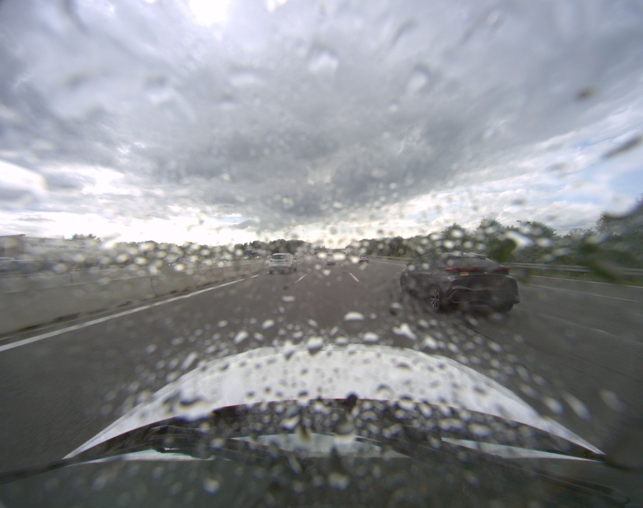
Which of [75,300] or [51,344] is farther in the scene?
[75,300]

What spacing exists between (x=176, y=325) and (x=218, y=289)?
5.73 meters

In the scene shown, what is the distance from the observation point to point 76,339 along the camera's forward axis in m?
4.63

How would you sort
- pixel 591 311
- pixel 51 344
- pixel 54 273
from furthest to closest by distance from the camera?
pixel 54 273
pixel 591 311
pixel 51 344

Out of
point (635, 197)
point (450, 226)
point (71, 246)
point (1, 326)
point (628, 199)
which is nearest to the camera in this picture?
point (1, 326)

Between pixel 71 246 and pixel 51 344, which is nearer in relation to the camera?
pixel 51 344

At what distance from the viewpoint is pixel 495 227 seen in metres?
48.3

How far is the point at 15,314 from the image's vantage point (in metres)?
5.20

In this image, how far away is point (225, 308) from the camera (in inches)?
273

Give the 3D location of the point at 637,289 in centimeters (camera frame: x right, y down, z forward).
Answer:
(1207, 140, 933)

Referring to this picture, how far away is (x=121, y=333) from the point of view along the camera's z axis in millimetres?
4849

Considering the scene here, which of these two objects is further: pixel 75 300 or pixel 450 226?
pixel 450 226

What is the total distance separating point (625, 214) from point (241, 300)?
2286 centimetres

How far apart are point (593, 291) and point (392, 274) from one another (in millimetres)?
9786

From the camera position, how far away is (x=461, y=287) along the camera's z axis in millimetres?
4872

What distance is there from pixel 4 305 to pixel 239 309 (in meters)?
4.68

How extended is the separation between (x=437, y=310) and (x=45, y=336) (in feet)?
28.4

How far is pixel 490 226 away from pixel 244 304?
54456 mm

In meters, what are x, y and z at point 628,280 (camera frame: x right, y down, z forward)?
(15.31, 1.38, 12.17)

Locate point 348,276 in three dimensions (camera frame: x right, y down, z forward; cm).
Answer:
(154, 163, 1632)

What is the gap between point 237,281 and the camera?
14.4 meters

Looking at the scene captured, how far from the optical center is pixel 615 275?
13.0 m

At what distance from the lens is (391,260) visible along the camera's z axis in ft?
170
